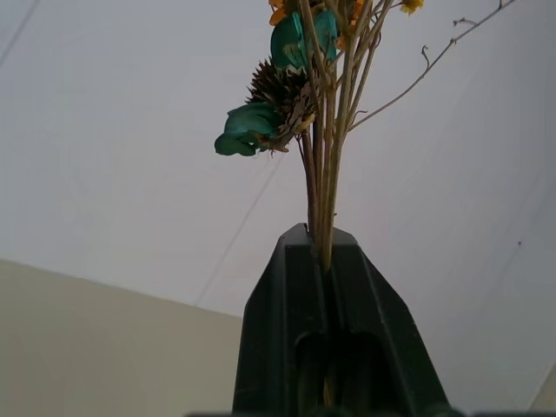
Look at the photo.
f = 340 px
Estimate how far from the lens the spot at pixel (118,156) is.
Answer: The spot at pixel (118,156) sits about 17.5 inches away.
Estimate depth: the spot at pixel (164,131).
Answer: It's roughly 18.4 inches from the lens.
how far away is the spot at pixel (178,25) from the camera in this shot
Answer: The spot at pixel (178,25) sits about 16.8 inches away.
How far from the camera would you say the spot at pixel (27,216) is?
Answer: Roughly 16.0 inches.
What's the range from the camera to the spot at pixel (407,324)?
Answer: Roughly 2.5 inches.
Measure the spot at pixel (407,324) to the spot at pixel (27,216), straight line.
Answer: About 18.7 inches, straight-line.
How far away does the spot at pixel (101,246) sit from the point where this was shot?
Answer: I'd estimate 18.6 inches.
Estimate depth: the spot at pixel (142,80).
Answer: Close to 16.9 inches.
